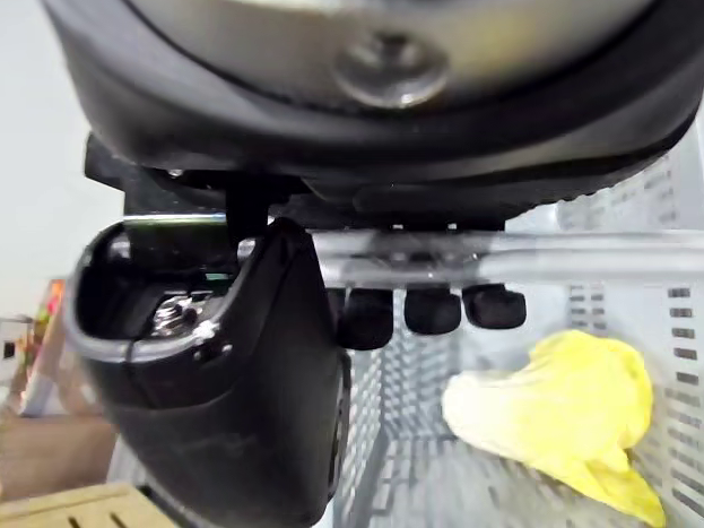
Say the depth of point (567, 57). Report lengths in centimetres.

4.2 cm

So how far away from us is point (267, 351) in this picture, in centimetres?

6.0 cm

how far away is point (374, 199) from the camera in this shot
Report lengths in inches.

2.6 in

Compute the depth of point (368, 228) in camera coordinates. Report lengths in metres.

0.104 m

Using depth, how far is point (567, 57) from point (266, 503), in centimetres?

9.4 cm

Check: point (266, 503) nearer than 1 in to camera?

no

